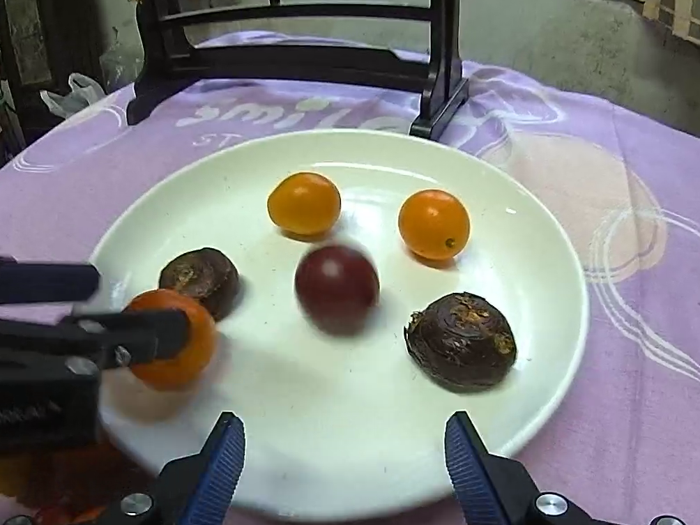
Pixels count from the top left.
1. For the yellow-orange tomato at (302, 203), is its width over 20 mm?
yes
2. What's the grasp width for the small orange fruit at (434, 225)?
37 mm
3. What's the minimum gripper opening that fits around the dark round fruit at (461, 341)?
41 mm
